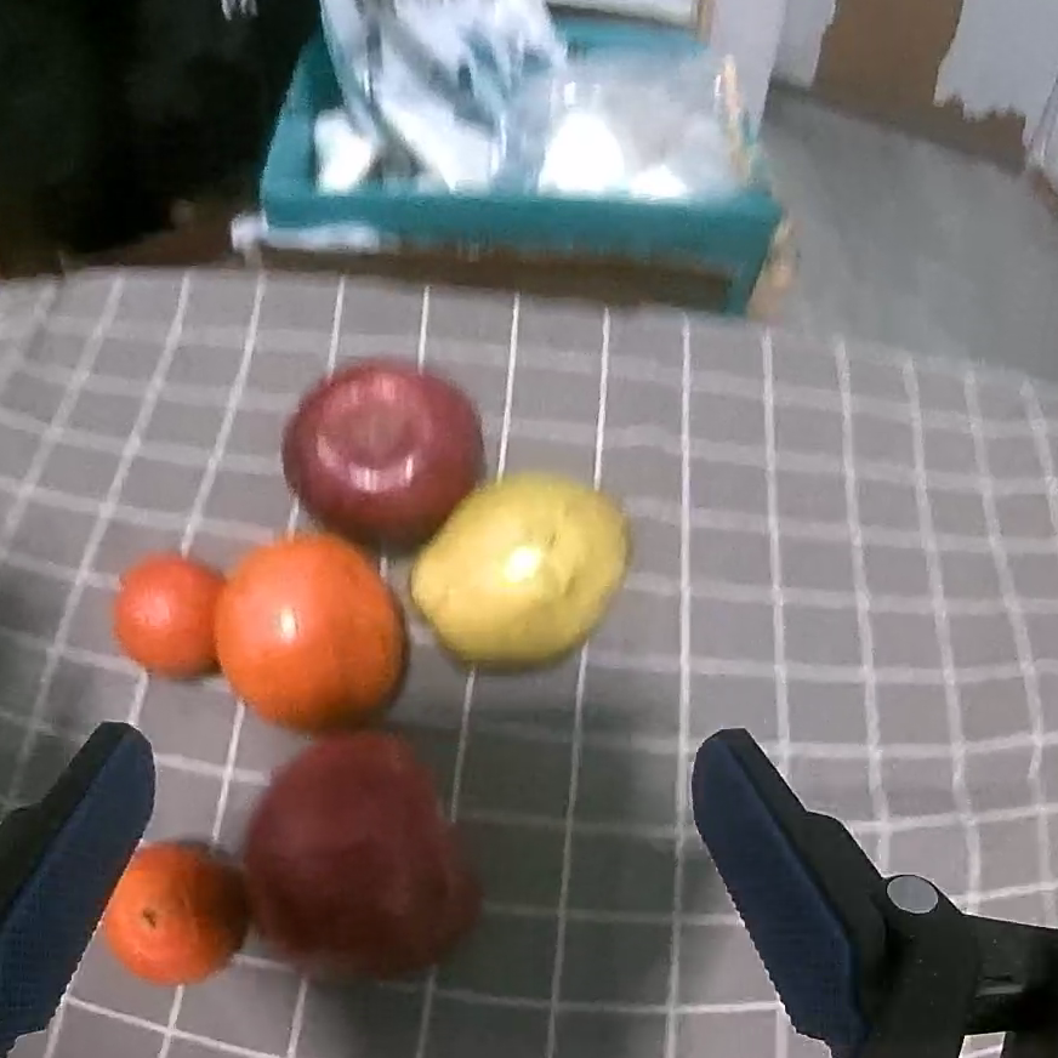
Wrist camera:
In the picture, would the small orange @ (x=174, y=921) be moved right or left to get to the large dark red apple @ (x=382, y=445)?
right

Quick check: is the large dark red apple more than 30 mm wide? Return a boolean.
True

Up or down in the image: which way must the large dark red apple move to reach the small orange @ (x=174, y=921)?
down

